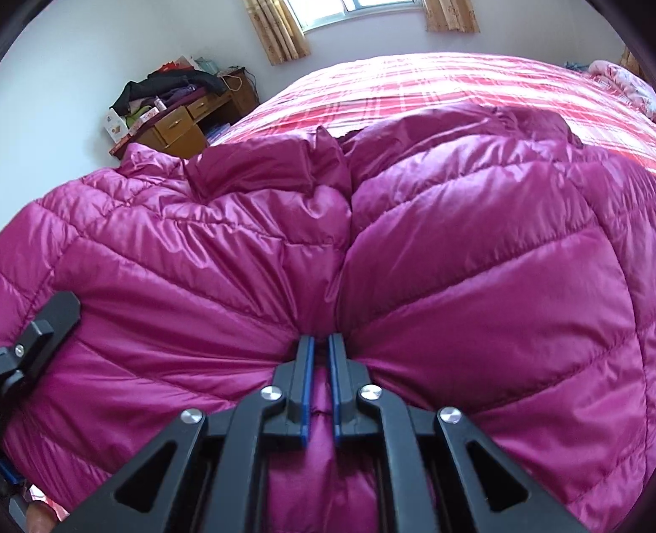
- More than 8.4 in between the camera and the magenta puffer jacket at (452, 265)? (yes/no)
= no
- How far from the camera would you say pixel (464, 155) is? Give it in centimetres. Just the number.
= 11.9
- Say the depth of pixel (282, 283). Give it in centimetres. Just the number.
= 13.3
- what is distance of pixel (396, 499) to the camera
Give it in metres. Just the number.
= 0.040
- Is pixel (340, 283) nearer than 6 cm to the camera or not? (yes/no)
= no
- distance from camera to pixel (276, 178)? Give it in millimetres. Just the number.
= 160
